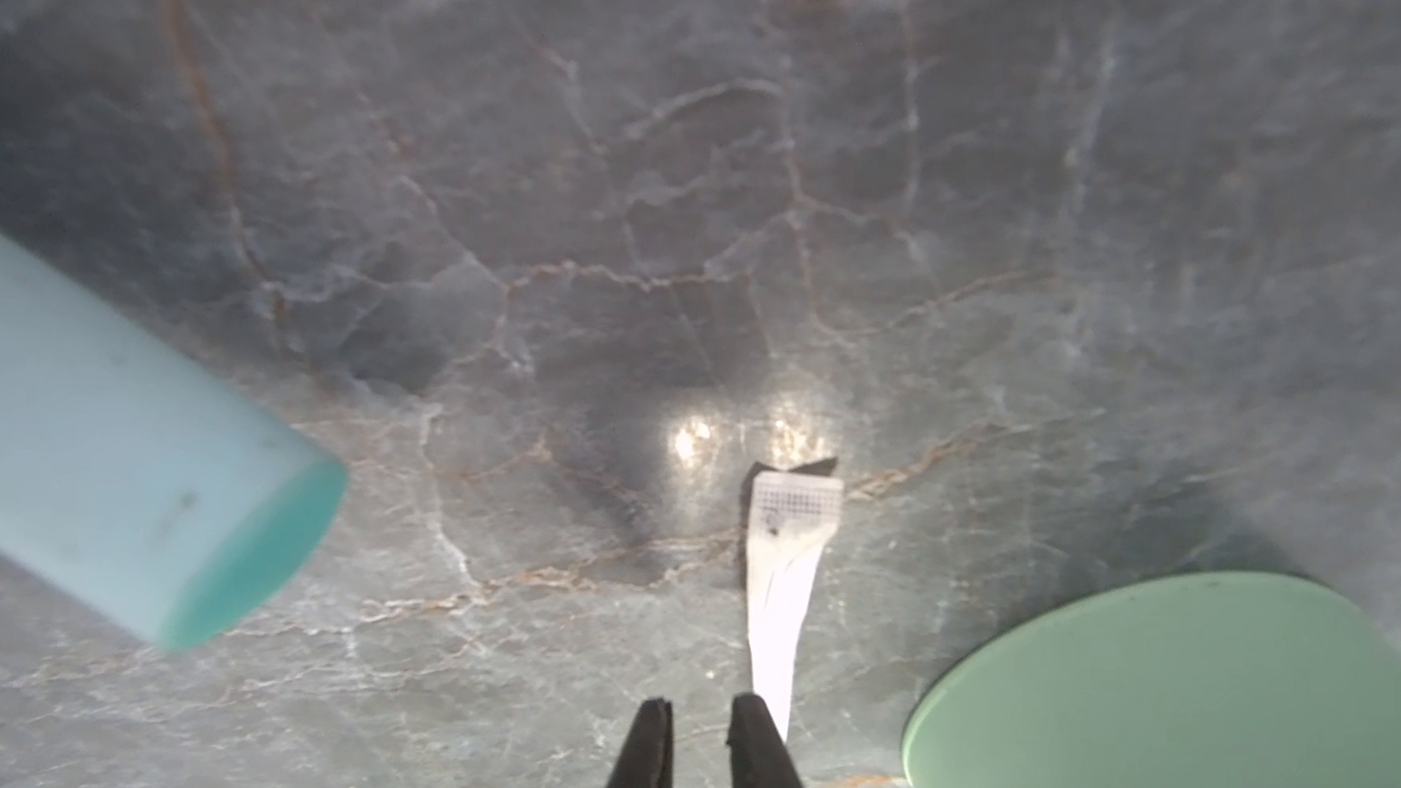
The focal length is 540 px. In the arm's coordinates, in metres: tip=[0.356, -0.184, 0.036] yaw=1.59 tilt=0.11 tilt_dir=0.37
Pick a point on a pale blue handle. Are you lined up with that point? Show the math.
Pale blue handle: at (101, 460)
Where the gripper would land: (688, 617)
Error right in the picture ~ -0.060 m
Error up in the picture ~ 0.062 m
Picture right, in the arm's axes = (cos(yaw), sin(yaw)) = (cos(1.59), sin(1.59)) = (-0.019, 1.000)
Picture up, in the arm's axes = (-sin(yaw), cos(yaw)) = (-1.000, -0.019)
Move = error right * picture right + error up * picture up = -0.060 * (-0.019, 1.000) + 0.062 * (-1.000, -0.019) = (-0.061, -0.061) m
Goal = tip + move = (0.356, -0.184) + (-0.061, -0.061) = (0.295, -0.245) m
Length of the move = sqrt((-0.061)**2 + (-0.061)**2) = 0.086 m
Lined up (within 0.02 m)? 0.086 >= 0.02, so no
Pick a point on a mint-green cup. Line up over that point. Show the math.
Mint-green cup: at (1189, 747)
Where the gripper would land: (688, 617)
Error right in the picture ~ 0.082 m
Error up in the picture ~ 0.004 m
Picture right, in the arm's axes = (cos(yaw), sin(yaw)) = (cos(1.59), sin(1.59)) = (-0.019, 1.000)
Picture up, in the arm's axes = (-sin(yaw), cos(yaw)) = (-1.000, -0.019)
Move = error right * picture right + error up * picture up = 0.082 * (-0.019, 1.000) + 0.004 * (-1.000, -0.019) = (-0.006, 0.082) m
Goal = tip + move = (0.356, -0.184) + (-0.006, 0.082) = (0.350, -0.102) m
Length of the move = sqrt((-0.006)**2 + 0.082**2) = 0.082 m
Lined up before moving (within 0.02 m)? 0.082 >= 0.02, so no
